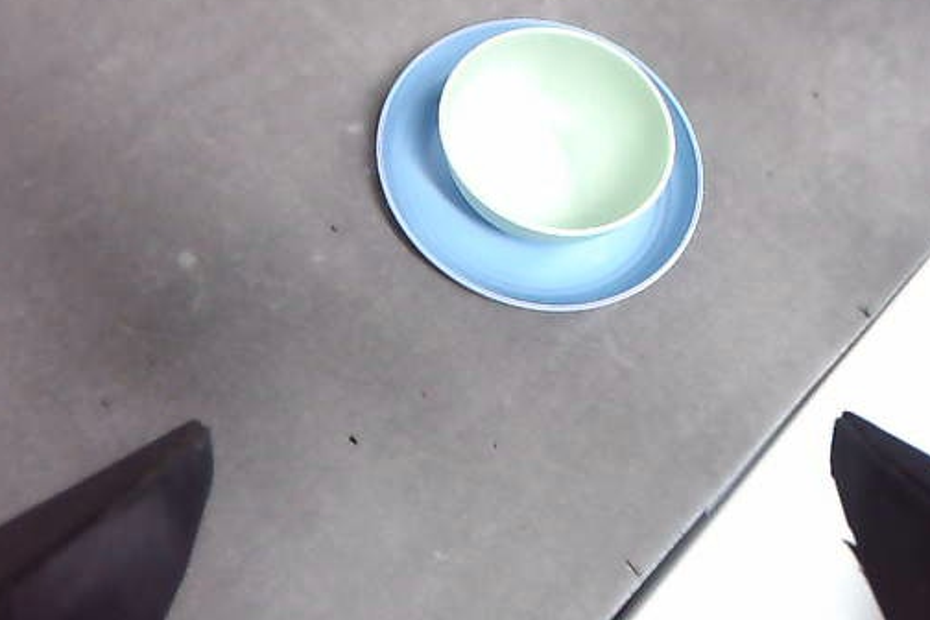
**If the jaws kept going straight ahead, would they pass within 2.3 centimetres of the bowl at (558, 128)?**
no

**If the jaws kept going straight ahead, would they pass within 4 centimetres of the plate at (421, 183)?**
no

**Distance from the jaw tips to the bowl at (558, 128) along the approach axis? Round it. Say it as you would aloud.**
forty-two centimetres

